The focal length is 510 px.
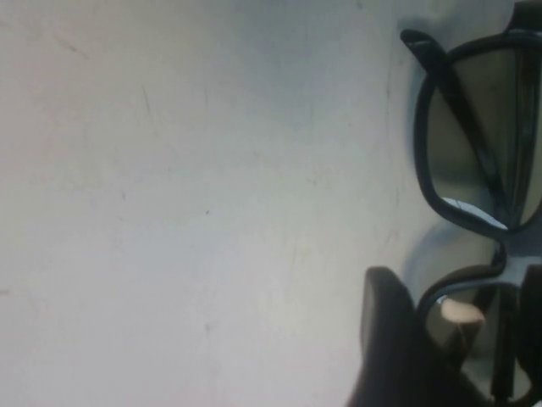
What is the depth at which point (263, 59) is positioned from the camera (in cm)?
16.2

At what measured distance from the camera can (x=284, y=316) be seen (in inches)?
7.64

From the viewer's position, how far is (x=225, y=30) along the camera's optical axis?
0.522ft

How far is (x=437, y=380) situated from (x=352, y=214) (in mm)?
112

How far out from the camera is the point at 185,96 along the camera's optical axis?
0.540 ft

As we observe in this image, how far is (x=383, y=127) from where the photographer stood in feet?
0.563

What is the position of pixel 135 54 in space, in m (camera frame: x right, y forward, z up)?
(-0.040, 0.160, 0.048)

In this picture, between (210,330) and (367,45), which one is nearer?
(367,45)

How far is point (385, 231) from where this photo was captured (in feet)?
0.605

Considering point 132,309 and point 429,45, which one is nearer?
point 429,45

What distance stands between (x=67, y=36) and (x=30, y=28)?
1.1 cm

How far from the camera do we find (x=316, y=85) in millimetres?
166

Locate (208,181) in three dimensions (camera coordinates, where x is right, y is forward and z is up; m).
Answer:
(-0.019, 0.174, 0.010)

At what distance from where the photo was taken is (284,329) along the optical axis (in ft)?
0.643

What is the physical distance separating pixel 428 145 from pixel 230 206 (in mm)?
70

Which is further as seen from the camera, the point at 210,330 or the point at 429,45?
the point at 210,330

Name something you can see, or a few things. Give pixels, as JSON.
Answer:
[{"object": "glasses", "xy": [470, 136]}]

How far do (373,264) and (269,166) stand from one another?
5.4cm
